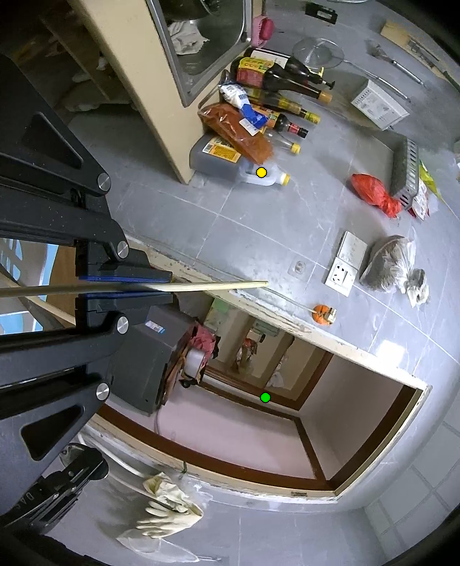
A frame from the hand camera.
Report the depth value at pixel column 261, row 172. 47.6 centimeters
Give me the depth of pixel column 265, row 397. 178.9 centimeters
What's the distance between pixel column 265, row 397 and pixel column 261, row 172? 188.8 centimeters
